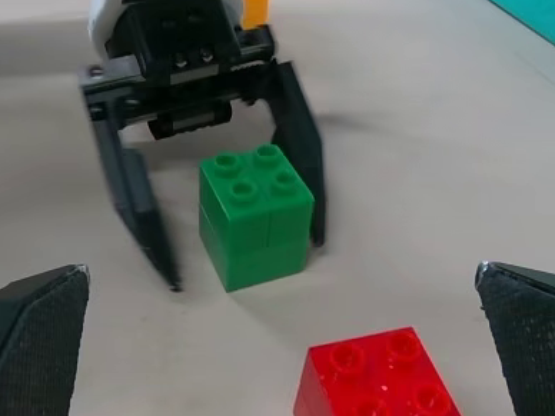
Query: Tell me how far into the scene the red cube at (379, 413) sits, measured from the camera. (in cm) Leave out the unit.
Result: 13.1
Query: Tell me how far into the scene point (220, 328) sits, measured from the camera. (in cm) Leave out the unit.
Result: 19.0
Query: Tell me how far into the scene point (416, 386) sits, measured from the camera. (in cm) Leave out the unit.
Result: 13.5
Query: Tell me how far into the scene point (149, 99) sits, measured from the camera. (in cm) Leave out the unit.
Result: 20.9
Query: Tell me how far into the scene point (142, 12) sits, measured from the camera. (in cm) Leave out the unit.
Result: 19.2
